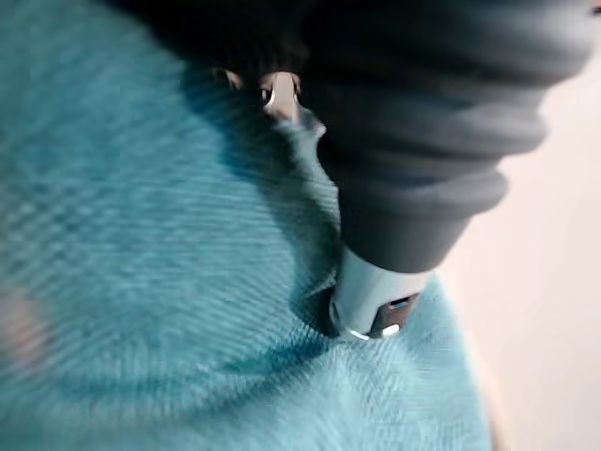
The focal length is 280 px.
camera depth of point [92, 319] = 6.6 cm.
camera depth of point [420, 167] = 6.2 cm.
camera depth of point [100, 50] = 7.3 cm.
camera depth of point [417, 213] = 6.6 cm.
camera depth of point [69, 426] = 6.1 cm.
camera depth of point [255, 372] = 8.1 cm.
